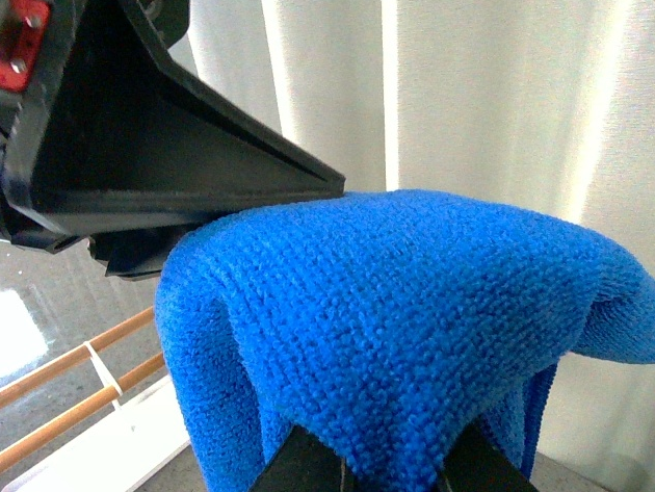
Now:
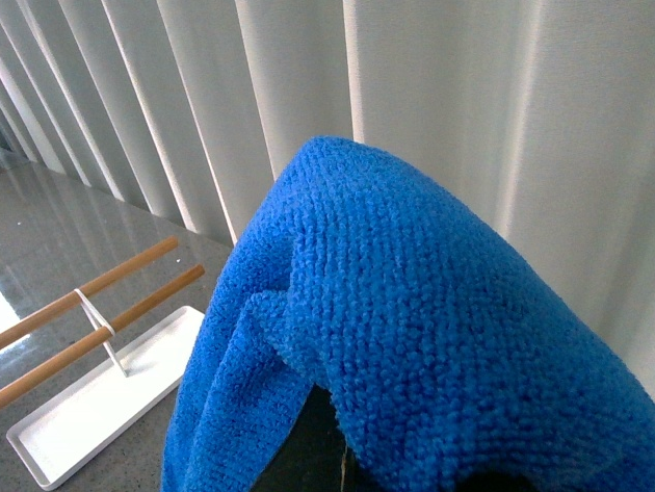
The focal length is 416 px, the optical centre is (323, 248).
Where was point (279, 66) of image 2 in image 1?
[311, 117]
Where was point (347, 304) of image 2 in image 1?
moved
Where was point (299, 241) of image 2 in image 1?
moved
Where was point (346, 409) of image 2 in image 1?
on the gripper
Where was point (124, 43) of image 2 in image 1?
hidden
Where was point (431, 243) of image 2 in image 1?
moved
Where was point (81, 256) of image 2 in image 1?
[99, 290]
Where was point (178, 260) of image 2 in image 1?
hidden
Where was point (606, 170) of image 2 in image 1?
out of view
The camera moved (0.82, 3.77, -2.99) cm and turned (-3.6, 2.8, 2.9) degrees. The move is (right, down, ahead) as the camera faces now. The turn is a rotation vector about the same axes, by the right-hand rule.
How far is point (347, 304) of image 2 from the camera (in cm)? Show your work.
In image 1: it moved, so can't triangulate
Estimated depth ≈ 6.5 cm
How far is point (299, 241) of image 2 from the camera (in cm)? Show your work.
In image 1: it moved, so can't triangulate
Estimated depth ≈ 7.7 cm
